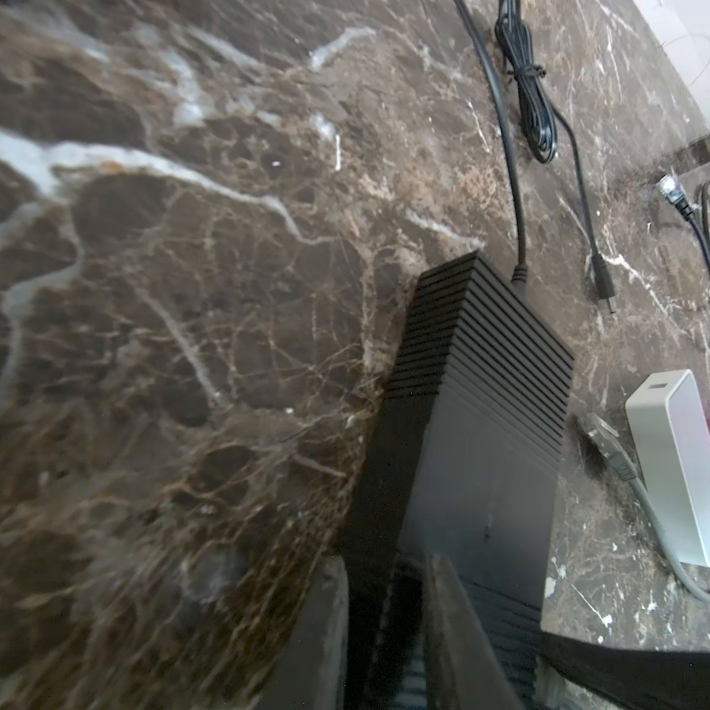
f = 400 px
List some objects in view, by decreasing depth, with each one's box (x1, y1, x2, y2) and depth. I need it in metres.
black coiled cable: [495, 0, 557, 164], 0.209 m
black power adapter: [340, 252, 574, 707], 0.111 m

